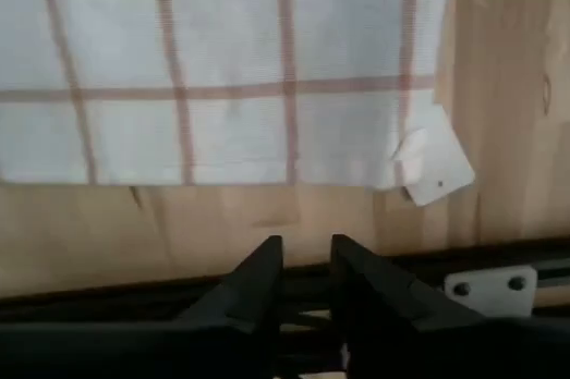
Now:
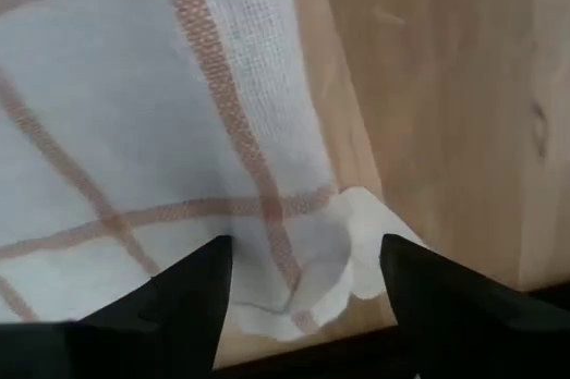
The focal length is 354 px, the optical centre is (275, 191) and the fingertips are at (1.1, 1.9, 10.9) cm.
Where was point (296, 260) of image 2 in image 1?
[405, 126]
